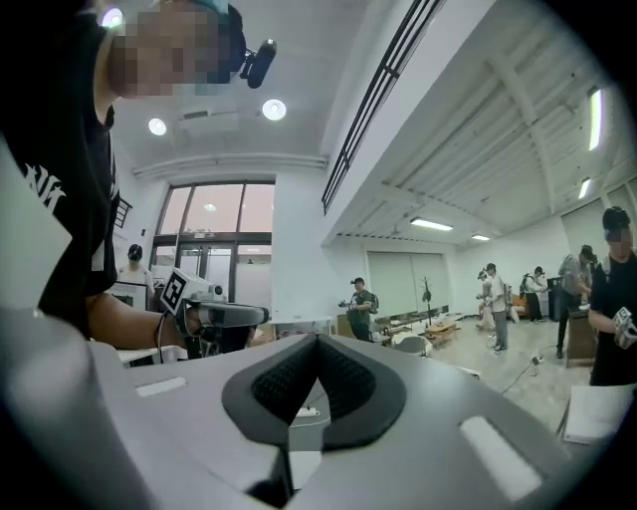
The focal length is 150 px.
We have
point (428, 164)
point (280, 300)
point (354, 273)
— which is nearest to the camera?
point (428, 164)

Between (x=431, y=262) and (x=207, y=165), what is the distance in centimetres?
755.1

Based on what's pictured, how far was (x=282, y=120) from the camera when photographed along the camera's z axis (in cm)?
281.6

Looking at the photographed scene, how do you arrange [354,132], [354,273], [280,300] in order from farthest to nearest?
[354,273], [280,300], [354,132]

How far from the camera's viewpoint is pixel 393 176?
1724 mm

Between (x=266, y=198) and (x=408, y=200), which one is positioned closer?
(x=408, y=200)

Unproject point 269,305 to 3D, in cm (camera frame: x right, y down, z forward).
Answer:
(-111.3, 104.7, 326.3)

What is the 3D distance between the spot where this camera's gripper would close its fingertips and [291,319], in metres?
2.96

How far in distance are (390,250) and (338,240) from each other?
159.3 cm

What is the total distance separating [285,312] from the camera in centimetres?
310.1

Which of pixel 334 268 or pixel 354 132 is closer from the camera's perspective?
pixel 354 132

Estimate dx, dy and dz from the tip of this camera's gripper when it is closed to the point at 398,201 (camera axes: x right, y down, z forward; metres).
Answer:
(1.218, -0.920, 1.932)

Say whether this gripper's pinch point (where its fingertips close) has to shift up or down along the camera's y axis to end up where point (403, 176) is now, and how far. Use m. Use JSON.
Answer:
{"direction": "up", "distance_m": 1.150}

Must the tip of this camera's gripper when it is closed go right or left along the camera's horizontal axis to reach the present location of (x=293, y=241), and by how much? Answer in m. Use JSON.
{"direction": "left", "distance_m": 0.586}

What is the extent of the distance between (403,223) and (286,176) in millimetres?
3247

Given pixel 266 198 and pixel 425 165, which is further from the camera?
pixel 266 198

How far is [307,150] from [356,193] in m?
2.96

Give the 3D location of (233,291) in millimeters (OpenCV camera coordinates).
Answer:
(-1956, 741, 3179)

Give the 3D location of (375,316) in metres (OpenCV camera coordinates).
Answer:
(1.485, 1.474, 3.629)

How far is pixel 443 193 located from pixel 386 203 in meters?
0.99

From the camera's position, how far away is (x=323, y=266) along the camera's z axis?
11.568 feet

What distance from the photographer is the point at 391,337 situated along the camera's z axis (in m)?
3.00

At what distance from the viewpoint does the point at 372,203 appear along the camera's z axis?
236.1 cm

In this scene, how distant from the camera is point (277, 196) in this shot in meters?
3.65

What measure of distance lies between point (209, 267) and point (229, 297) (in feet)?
2.94

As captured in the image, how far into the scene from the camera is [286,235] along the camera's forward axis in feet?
11.52

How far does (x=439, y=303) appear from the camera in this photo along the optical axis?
13.490 feet
